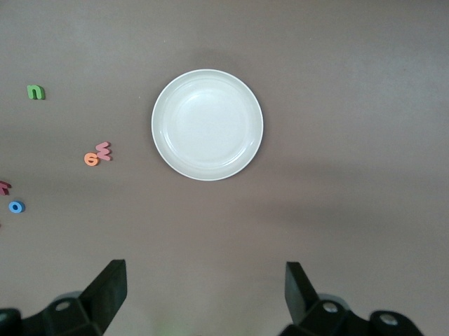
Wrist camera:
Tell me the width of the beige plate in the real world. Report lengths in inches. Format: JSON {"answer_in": 7.8}
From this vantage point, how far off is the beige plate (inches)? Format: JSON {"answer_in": 19.8}
